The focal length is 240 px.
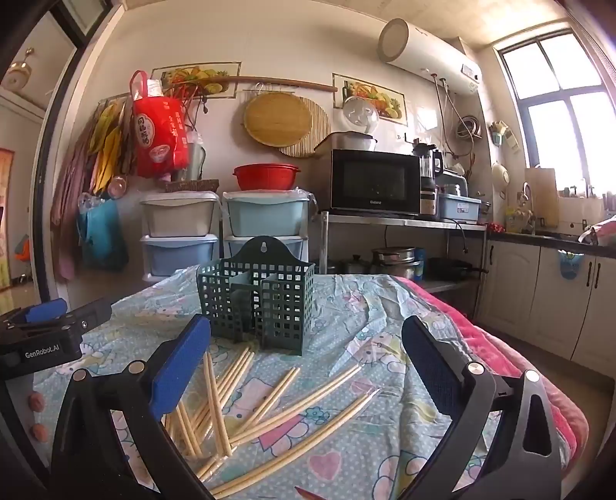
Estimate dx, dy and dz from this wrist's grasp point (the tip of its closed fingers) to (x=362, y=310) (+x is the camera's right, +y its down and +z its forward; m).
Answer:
(0.119, 0.086, 0.354)

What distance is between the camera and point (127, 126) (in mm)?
904

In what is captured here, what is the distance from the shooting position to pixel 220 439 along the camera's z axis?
0.473 ft

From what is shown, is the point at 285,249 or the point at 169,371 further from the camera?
the point at 285,249

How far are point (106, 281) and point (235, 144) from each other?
1068mm

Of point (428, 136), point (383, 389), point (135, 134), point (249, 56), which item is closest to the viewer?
point (383, 389)

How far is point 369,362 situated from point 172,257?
2.708ft

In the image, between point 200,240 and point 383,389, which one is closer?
point 383,389

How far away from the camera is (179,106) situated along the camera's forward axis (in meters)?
0.917

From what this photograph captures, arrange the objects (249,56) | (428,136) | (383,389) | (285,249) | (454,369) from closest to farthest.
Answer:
(454,369) → (383,389) → (285,249) → (249,56) → (428,136)

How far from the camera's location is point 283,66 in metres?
1.124

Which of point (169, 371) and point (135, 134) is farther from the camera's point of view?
point (135, 134)

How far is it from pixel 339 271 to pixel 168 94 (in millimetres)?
1429

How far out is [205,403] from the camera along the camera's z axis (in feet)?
0.640

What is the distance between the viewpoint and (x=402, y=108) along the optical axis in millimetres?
1375

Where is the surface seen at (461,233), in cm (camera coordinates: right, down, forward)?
(110.2, -13.5, 141.1)

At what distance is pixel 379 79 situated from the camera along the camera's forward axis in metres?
1.301

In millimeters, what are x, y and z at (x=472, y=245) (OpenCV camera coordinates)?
(1138, -49, 1332)

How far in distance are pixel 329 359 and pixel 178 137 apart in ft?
3.614

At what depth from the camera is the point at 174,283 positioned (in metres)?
0.631

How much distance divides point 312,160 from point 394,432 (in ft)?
4.188

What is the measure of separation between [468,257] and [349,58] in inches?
64.01

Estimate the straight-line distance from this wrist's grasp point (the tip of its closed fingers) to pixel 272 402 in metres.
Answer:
0.148

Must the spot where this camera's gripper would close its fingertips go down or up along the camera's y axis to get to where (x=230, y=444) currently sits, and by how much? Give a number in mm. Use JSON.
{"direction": "down", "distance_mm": 125}

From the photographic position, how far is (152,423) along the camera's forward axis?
4.1cm

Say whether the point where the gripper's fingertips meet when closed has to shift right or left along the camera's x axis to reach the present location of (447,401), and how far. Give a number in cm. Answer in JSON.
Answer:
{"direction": "right", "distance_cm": 4.9}

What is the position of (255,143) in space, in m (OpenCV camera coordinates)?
(-0.268, -0.587, 1.155)
